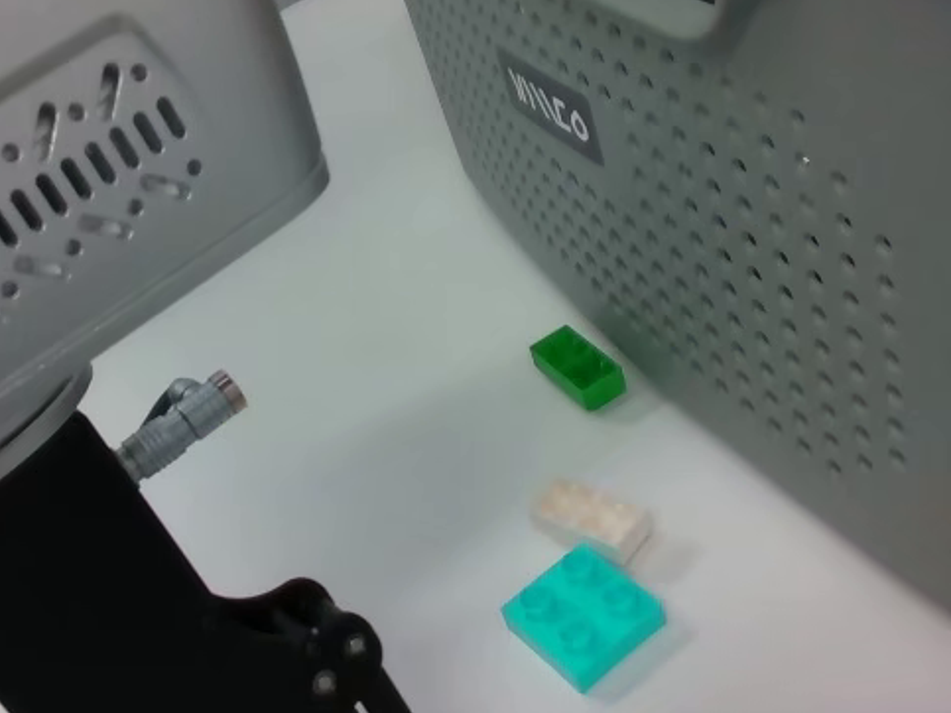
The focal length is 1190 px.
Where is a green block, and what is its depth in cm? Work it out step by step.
Location: (577, 369)
Endpoints: (561, 388), (597, 347)
Apparent span = √((597 - 561)² + (388 - 347)²) = 55 px
True span ≈ 1.8 cm
Distance from the camera = focal length · true span / apparent span = 1190 · 1.8 / 55 = 38.9 cm
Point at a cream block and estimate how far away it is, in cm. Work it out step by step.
Location: (595, 517)
Endpoints: (536, 499), (644, 541)
Apparent span = √((644 - 536)² + (541 - 499)²) = 116 px
True span ≈ 3.5 cm
Distance from the camera = focal length · true span / apparent span = 1190 · 3.5 / 116 = 35.9 cm
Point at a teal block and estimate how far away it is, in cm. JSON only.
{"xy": [581, 615], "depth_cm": 32.2}
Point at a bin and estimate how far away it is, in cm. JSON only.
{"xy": [715, 209], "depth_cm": 27.6}
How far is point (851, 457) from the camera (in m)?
0.283
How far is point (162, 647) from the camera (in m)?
0.213
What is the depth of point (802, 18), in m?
0.205
